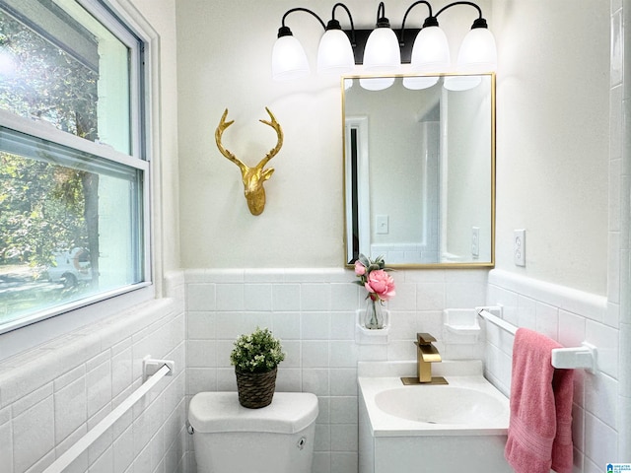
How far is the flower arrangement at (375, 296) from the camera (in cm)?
157.4
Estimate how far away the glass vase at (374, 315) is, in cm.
160.0
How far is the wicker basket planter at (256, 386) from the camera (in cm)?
144.8
